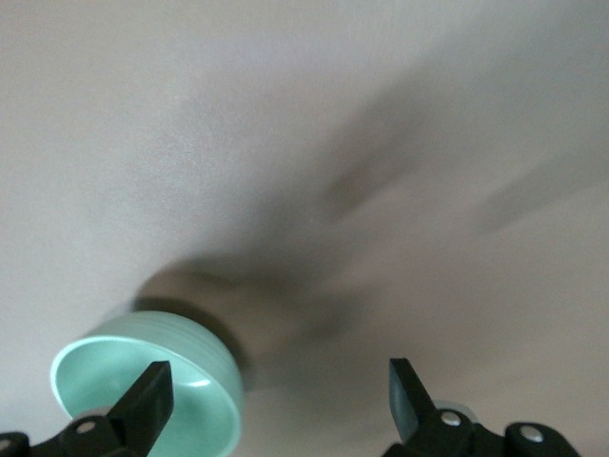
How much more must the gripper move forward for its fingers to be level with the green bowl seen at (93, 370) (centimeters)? 10.6 cm
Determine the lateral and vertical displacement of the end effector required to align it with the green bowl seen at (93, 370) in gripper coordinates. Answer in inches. left: 5.8 in, down: 2.3 in
